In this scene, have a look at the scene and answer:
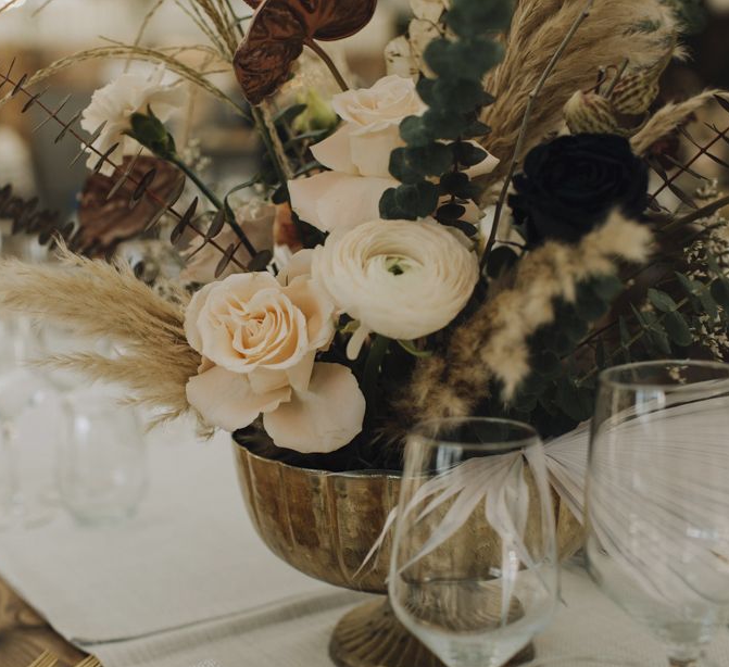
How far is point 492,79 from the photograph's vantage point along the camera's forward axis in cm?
67

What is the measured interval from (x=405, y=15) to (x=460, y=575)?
0.66 meters

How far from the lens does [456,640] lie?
1.60 feet

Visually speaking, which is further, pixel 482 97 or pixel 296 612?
pixel 296 612

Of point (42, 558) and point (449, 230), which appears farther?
point (42, 558)

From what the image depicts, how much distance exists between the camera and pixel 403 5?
153 inches

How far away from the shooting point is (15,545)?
99 centimetres

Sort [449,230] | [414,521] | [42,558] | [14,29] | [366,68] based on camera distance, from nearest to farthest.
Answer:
[414,521]
[449,230]
[42,558]
[14,29]
[366,68]

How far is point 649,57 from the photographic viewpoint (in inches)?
24.8

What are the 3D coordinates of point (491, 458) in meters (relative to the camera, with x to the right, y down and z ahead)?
(0.07, 0.07, 0.50)

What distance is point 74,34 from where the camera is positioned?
406 centimetres

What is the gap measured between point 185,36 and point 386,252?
13.4ft

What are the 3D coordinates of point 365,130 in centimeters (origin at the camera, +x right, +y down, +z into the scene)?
(0, -13, 59)

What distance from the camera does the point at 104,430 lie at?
1.04m

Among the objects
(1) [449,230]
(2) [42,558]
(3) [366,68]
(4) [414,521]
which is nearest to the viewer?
(4) [414,521]

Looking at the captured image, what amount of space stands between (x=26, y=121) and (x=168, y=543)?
12.3 feet

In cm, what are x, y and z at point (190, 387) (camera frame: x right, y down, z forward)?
(-12, 4, 64)

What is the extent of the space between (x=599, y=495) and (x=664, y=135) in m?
0.34

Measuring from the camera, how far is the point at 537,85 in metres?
0.59

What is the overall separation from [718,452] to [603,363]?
0.20 meters

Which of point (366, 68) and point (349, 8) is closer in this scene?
point (349, 8)

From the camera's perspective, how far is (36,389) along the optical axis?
3.68ft

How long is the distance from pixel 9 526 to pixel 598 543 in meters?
0.75
